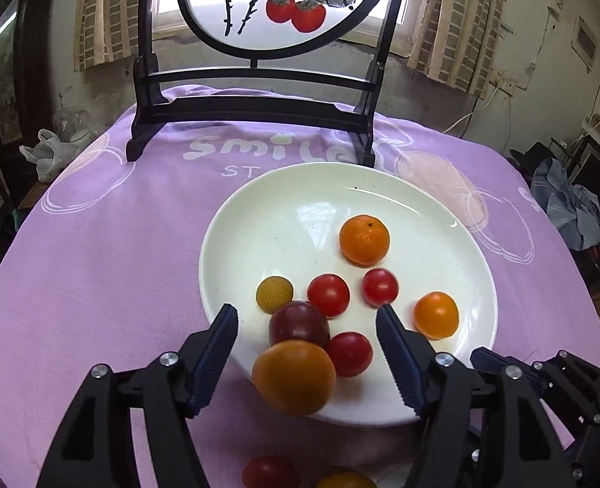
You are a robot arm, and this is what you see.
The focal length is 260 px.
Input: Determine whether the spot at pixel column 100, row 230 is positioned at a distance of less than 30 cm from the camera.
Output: Yep.
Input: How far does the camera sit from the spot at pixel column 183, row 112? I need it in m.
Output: 0.329 m.
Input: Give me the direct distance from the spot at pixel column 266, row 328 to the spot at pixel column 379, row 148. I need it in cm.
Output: 33.5 cm.
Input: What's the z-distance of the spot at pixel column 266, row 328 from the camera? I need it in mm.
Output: 172 mm.
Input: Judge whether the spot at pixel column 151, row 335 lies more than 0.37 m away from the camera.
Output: Nope.
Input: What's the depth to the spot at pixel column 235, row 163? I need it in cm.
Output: 29.7 cm.
